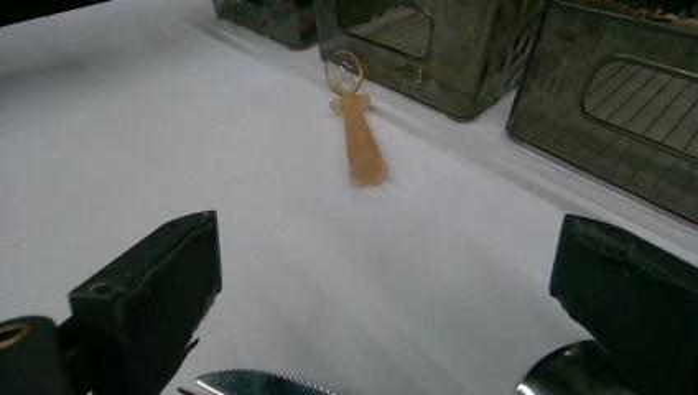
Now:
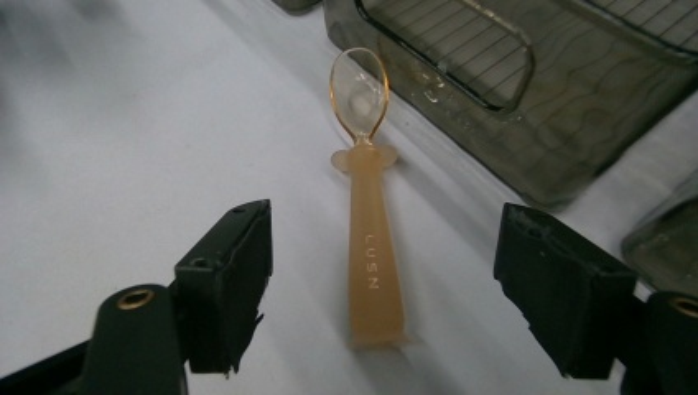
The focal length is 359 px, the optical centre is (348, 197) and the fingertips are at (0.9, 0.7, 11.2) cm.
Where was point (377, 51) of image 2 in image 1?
[353, 52]
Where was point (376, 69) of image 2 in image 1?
[353, 65]
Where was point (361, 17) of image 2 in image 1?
[342, 32]
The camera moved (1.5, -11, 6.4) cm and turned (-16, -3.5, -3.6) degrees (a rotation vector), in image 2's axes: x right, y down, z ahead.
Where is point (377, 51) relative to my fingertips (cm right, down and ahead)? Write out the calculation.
Match in image 1: (353, 52)
Lens distortion: small
Corrected for the turn = (353, 52) rotated by (16, 3.5, 3.6) degrees = (392, -83)
Parallax in y = -83 − 51 = -134 px
Pixels from centre = -83 − 197 = -280 px
Depth = (focal length × move down − pixels from centre × move ahead) / parallax = (359 × (-11) − (-280) × 6.4) / (-134) = (-3949 − (-1792)) / (-134) = -2157 / (-134) = 16.1 cm
Right of the camera = (x − centre x) × depth / focal length = (377 − 348) × 16.1 / 359 = 1.3 cm
Down from the camera = (y − centre y) × depth / focal length = (51 − 197) × 16.1 / 359 = -6.5 cm
From the fingertips = (right, down, depth) − fingertips = (1.3, -6.5, 16.1) − (0.9, 0.7, 11.2) = (0.4, -7.2, 4.9) cm
Would the fingertips close on that exact spot? no
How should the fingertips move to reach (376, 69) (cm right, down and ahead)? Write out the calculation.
Match in image 1: (353, 65)
Lens distortion: small
Corrected for the turn = (353, 65) rotated by (16, 3.5, 3.6) degrees = (391, -65)
Parallax in y = -65 − 69 = -134 px
Pixels from centre = -65 − 197 = -262 px
Depth = (focal length × move down − pixels from centre × move ahead) / parallax = (359 × (-11) − (-262) × 6.4) / (-134) = (-3949 − (-1676.8)) / (-134) = -2272.2 / (-134) = 17.0 cm
Right of the camera = (x − centre x) × depth / focal length = (376 − 348) × 17.0 / 359 = 1.3 cm
Down from the camera = (y − centre y) × depth / focal length = (69 − 197) × 17.0 / 359 = -6.1 cm
From the fingertips = (right, down, depth) − fingertips = (1.3, -6.1, 17.0) − (0.9, 0.7, 11.2) = (0.4, -6.8, 5.8) cm
Would the fingertips close on that exact spot? no
